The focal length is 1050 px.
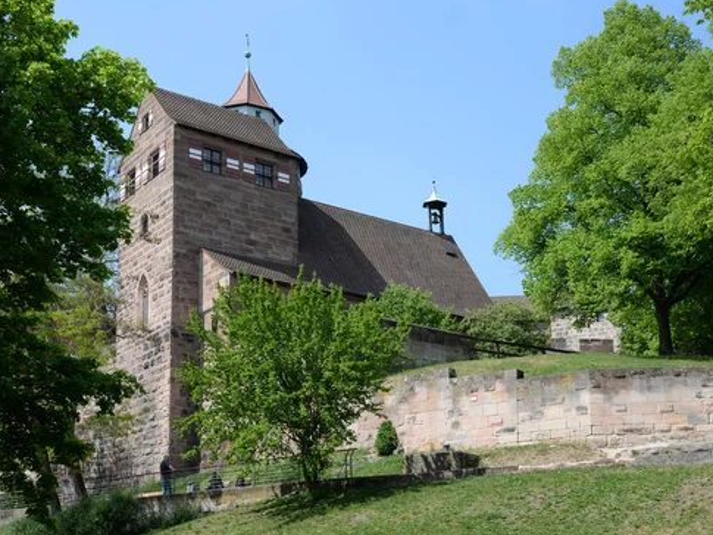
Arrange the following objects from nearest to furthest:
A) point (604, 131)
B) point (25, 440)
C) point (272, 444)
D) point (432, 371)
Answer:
point (25, 440) < point (272, 444) < point (432, 371) < point (604, 131)

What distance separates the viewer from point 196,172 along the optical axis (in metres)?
38.6

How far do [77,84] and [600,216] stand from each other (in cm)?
1945

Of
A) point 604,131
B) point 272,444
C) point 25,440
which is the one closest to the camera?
point 25,440

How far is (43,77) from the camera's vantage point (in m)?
16.0

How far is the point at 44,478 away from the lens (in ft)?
53.8

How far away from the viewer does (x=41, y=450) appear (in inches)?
658

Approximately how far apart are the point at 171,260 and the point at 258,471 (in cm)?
1413

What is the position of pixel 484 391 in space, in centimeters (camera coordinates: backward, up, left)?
(-2604, -308, -317)

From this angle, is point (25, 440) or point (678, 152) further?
point (678, 152)

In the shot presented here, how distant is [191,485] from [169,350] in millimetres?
9290

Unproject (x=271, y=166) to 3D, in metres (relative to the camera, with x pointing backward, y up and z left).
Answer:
(-41.21, 3.95, 3.34)

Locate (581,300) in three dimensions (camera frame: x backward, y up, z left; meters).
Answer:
(-31.87, -1.01, -6.83)

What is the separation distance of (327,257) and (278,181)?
3.98m

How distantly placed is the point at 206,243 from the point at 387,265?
10.8 m

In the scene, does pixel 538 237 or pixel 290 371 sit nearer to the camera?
pixel 290 371

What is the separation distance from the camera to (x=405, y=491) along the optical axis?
2128 centimetres

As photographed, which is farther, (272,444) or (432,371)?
(432,371)

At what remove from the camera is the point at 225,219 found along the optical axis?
1536 inches

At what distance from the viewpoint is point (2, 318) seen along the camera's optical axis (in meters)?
16.7

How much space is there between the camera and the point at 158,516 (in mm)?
24167

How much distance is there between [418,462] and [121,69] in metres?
11.3

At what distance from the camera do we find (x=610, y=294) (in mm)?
31363
